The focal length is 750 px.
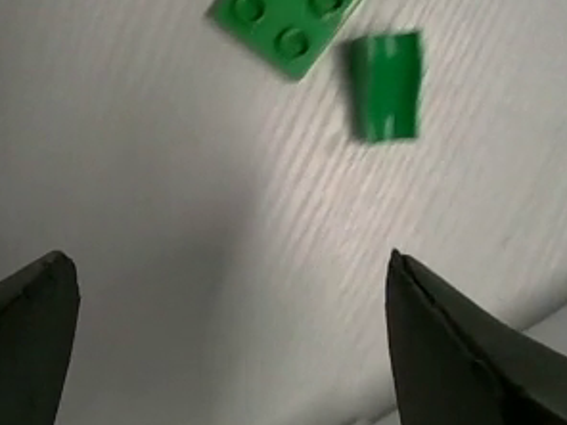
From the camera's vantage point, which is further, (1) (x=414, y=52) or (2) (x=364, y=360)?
(2) (x=364, y=360)

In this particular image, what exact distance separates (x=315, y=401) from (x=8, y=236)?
0.11m

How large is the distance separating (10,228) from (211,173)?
0.200ft

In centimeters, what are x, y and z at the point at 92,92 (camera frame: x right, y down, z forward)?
(-5.5, -3.5, 21.5)

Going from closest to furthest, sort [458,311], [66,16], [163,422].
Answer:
[458,311]
[66,16]
[163,422]

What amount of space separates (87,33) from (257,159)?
0.202 ft

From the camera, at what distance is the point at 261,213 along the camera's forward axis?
227mm

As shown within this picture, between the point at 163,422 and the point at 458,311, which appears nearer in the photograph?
the point at 458,311

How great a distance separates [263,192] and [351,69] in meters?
0.04

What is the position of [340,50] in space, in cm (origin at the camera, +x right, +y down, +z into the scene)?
(1.7, -4.8, 22.4)

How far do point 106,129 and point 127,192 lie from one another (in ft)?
0.06

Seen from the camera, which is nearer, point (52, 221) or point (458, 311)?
point (458, 311)

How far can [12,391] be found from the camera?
112 mm

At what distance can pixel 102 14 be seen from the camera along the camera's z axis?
0.21 meters

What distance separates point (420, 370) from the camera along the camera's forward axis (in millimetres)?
120

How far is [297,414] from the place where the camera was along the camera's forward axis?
23.8 cm

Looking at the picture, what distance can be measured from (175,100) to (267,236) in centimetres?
4.9

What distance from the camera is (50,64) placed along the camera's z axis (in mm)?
212

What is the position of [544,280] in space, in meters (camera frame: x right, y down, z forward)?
(0.084, 0.022, 0.244)

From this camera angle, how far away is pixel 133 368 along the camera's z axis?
22.9 centimetres

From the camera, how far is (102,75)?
215 millimetres

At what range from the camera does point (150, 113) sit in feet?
0.72

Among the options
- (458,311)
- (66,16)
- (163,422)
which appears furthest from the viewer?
(163,422)
